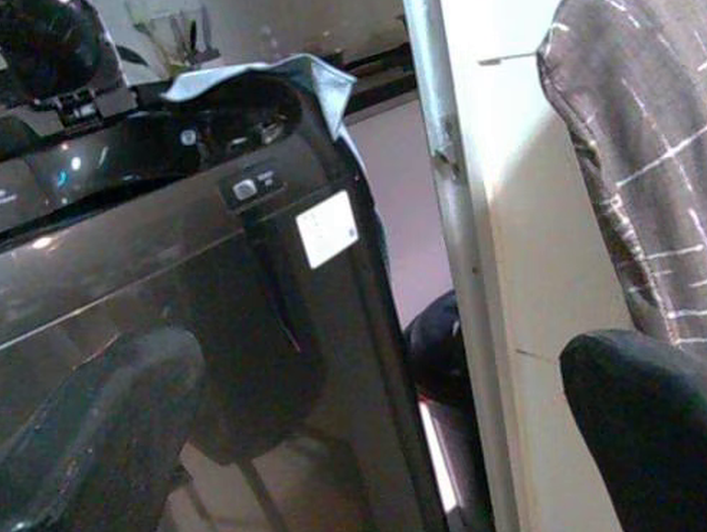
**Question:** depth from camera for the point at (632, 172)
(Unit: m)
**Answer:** 0.257m.

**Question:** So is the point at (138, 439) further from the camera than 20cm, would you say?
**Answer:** No.

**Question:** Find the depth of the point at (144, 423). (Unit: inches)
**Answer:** 3.0in.

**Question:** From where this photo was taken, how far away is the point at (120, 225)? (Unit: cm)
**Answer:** 35.6cm.

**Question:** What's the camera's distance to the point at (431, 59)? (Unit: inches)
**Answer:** 18.3in.

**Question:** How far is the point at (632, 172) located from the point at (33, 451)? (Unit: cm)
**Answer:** 25.7cm.

